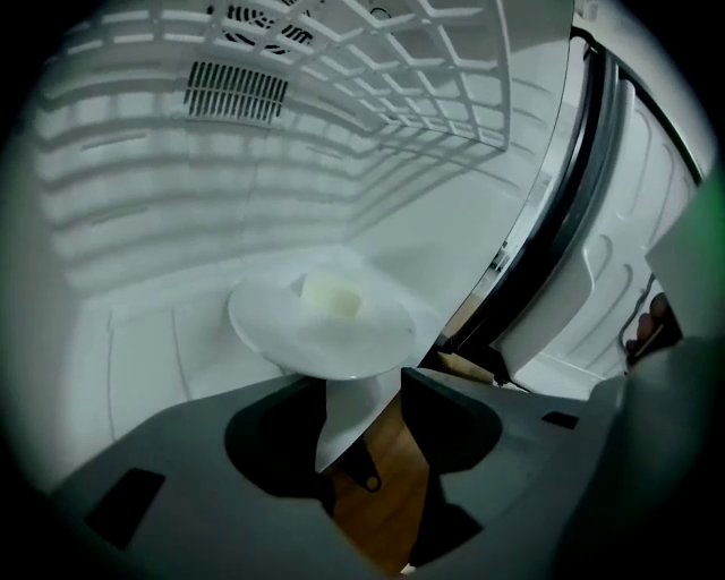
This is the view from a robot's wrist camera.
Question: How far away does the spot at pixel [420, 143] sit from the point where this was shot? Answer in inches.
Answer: 6.4 in

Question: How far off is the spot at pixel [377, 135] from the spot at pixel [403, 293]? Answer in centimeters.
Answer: 23.2 cm

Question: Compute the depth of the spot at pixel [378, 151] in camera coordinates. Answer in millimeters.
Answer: 200 mm

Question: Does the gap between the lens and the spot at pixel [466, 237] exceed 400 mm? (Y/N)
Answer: N

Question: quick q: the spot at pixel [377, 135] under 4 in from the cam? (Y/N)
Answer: N

